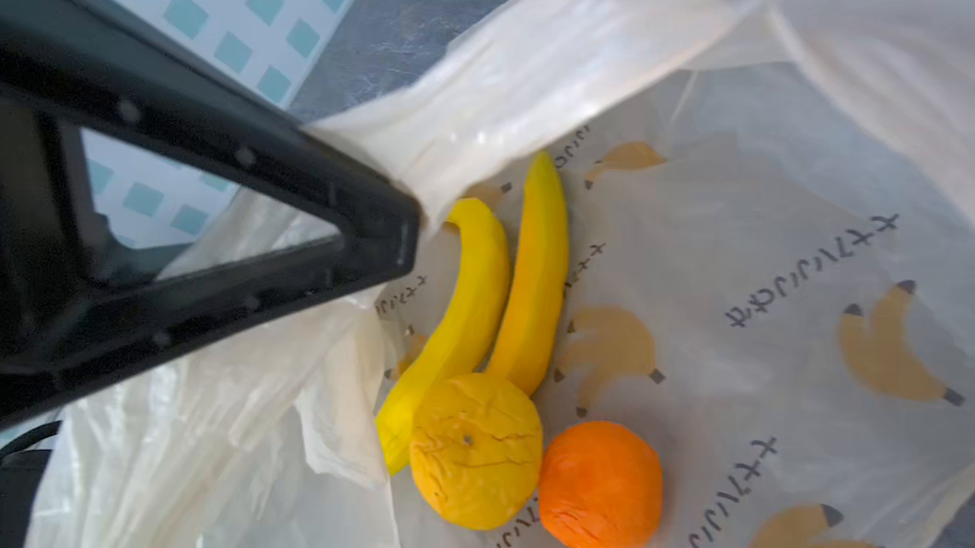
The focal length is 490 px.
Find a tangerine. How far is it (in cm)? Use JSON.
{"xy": [600, 491], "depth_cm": 22.3}
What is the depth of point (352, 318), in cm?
10.9
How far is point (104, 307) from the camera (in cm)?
8.5
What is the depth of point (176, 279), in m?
0.091
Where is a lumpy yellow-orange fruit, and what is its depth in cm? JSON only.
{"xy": [476, 460], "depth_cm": 22.0}
